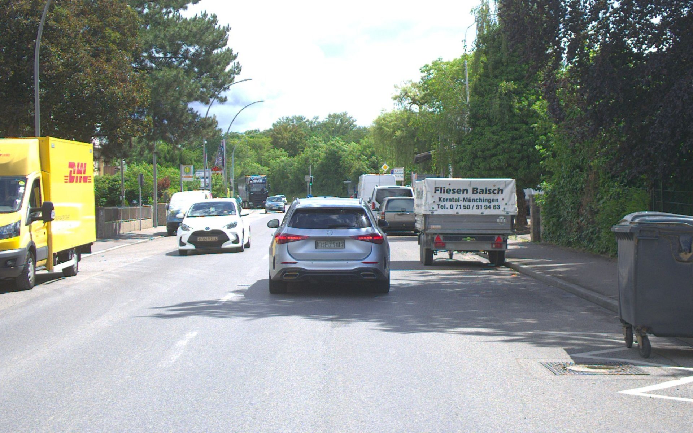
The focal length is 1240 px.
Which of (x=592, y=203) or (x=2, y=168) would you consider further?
(x=592, y=203)

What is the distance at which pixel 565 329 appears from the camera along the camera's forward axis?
14114 millimetres

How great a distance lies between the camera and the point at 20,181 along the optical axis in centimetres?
2316

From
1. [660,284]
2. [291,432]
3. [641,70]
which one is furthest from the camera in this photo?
[641,70]

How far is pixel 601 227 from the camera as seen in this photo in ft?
89.7

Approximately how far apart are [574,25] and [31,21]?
23273 millimetres

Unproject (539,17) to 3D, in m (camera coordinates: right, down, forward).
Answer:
(3.14, -3.10, 19.87)

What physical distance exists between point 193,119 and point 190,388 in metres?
41.7

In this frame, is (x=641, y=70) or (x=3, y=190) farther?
(x=3, y=190)

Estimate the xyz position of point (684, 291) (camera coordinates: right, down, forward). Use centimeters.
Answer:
(306, 71, 1112)

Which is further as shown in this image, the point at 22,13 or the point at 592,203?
the point at 22,13

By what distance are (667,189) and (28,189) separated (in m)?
11.6

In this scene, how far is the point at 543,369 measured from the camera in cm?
1078

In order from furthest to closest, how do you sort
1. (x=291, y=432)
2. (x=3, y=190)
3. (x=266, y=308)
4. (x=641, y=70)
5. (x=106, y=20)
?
(x=106, y=20) → (x=3, y=190) → (x=641, y=70) → (x=266, y=308) → (x=291, y=432)

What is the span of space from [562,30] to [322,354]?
10.0 meters

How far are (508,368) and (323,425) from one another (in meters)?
3.05

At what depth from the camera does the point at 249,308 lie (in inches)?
649

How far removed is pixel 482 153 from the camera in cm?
4252

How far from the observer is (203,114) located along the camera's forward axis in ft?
158

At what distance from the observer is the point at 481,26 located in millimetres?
43284

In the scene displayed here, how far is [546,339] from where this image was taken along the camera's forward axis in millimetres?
13129

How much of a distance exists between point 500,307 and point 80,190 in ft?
36.5

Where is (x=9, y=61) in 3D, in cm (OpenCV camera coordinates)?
(-1035, -465, 3826)
